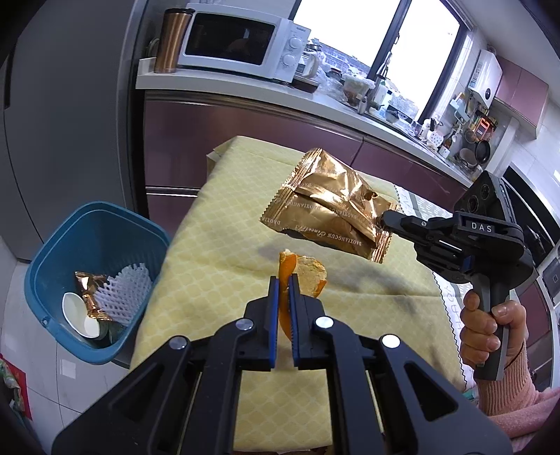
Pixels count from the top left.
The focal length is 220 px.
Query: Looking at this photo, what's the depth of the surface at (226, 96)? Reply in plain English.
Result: It's roughly 49.4 cm from the lens.
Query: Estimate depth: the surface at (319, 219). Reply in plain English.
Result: 17.1 cm, roughly.
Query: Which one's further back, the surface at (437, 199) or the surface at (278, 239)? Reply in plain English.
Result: The farther one is the surface at (437, 199).
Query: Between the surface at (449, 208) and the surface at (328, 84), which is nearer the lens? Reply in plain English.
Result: The surface at (328, 84) is nearer.
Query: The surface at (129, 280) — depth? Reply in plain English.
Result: Close to 26.3 cm.
